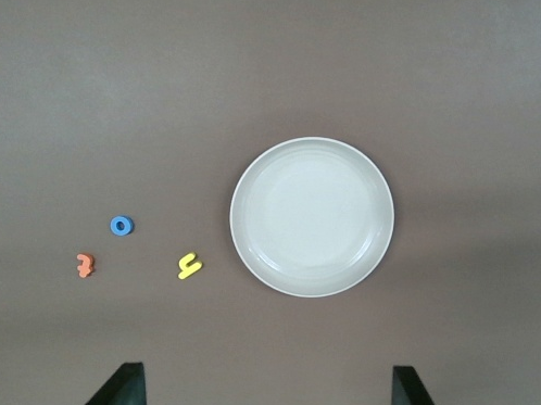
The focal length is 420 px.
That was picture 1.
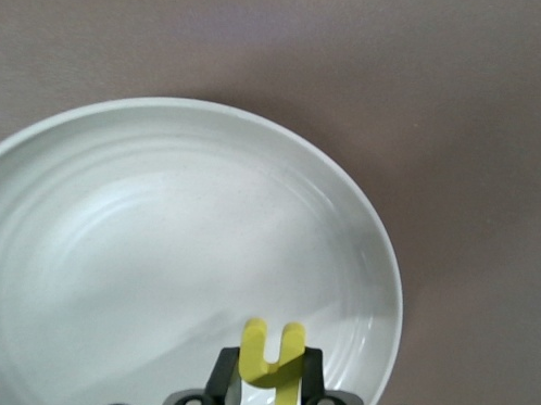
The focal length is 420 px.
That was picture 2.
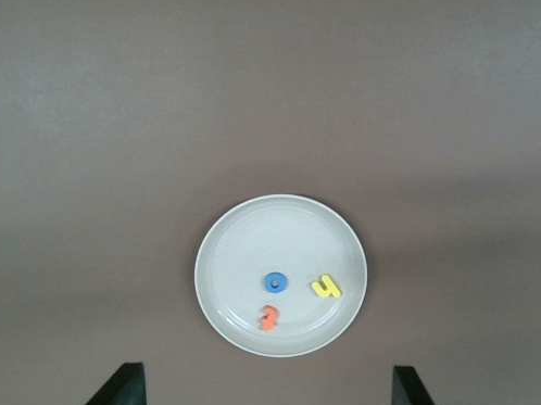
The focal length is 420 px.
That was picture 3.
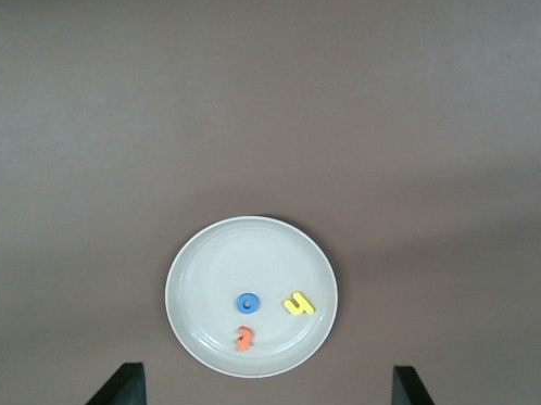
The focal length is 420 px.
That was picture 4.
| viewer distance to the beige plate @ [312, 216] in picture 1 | 526 mm |
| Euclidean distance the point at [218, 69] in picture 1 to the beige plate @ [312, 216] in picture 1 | 210 mm |
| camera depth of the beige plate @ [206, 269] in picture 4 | 500 mm |
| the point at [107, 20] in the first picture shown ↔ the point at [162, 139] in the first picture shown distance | 146 mm |
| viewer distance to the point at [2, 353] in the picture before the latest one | 535 mm |
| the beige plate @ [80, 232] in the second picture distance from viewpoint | 180 mm |
